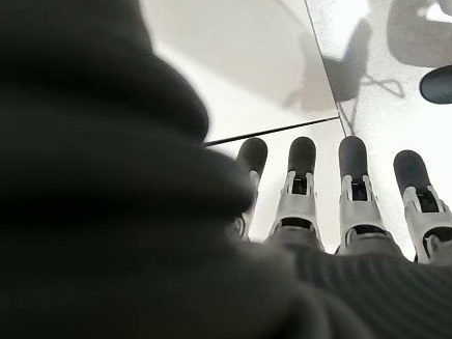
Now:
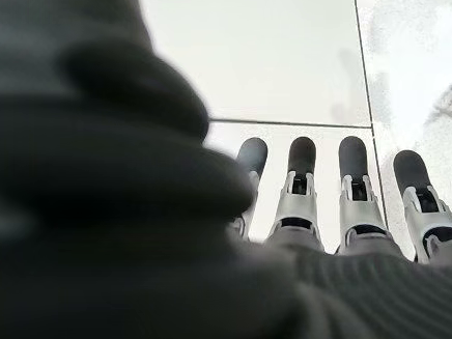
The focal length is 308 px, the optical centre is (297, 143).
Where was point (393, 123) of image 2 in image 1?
[356, 108]
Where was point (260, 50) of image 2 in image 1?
[226, 60]
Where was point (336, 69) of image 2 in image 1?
[298, 65]
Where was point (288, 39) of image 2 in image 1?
[250, 44]
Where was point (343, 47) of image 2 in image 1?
[301, 41]
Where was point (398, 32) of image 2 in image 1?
[349, 19]
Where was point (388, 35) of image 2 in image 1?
[339, 23]
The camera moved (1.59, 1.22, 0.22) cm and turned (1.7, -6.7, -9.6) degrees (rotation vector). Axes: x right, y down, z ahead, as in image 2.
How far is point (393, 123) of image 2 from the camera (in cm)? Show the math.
Same point in image 1: (356, 108)
Lens distortion: small
With the camera's turn undone = (356, 108) rotated by (-1.7, 6.7, 9.6) degrees = (398, 130)
Parallax in y = 130 - 123 = 7 px, too small to triangulate
Estimated depth ≈ 58.4 cm
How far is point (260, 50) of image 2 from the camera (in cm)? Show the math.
Same point in image 1: (226, 60)
Lens distortion: small
With the camera's turn undone = (226, 60) rotated by (-1.7, 6.7, 9.6) degrees = (277, 64)
Parallax in x = 277 - 260 = 17 px
Pixels from centre = 277 - 297 = -20 px
Depth = (focal length · move right - pixels from centre · move ahead) / parallax = (308 · 1.59 - (-20) · 0.22) / 17 = (489.72 - (-4.4)) / 17 = 494.12 / 17 = 29.1 cm
